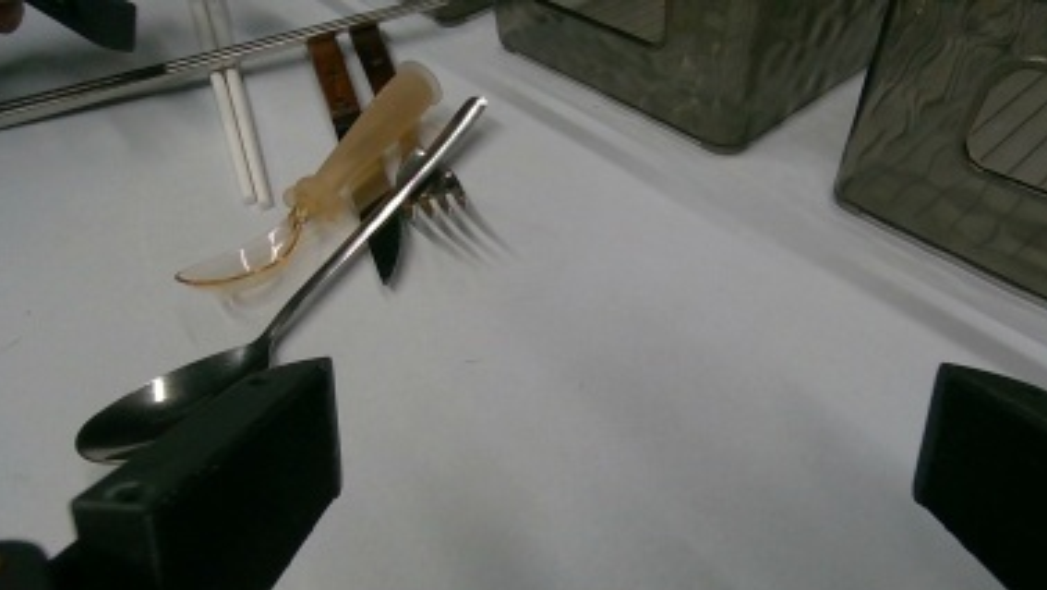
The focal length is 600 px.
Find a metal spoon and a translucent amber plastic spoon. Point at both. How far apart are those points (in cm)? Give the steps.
Metal spoon: at (150, 408), depth ≈ 16.2 cm
Translucent amber plastic spoon: at (347, 184), depth ≈ 22.1 cm
Difference in the image plane ≈ 8.2 cm
Depth difference = 22.1 − 16.2 = 5.9 cm
Total distance = √(difference in the image plane² + depth difference²) = √(8.2² + 5.9²) = 10.1 cm
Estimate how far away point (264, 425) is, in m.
0.071
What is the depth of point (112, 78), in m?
0.300
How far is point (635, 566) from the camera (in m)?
0.135
